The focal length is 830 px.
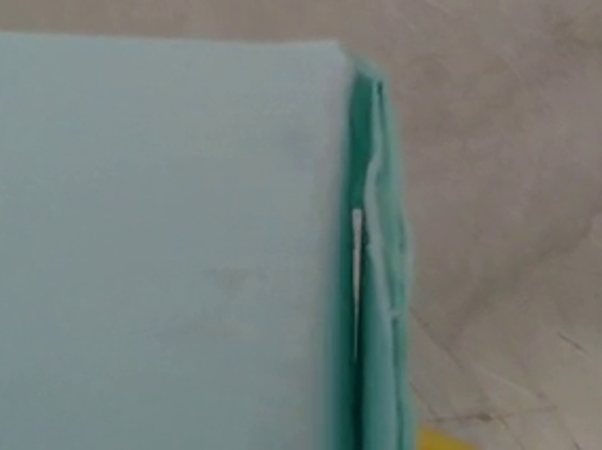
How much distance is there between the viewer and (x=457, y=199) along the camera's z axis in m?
0.179

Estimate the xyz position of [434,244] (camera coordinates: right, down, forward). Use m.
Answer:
(0.029, 0.004, 0.180)

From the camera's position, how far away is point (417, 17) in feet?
0.609

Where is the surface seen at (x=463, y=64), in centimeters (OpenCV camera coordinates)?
(3.6, -3.6, 18.2)

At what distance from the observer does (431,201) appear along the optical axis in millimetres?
181

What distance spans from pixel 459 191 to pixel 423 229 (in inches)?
0.45

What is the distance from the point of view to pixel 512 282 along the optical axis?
174 millimetres

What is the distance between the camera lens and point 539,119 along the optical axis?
0.176 m

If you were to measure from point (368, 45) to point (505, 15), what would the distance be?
0.032 m

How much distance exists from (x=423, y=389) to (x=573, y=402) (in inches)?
1.20

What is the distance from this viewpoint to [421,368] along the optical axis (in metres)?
0.178

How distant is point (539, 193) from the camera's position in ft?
0.573

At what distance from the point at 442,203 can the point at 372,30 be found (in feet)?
0.142

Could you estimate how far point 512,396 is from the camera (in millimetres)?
172

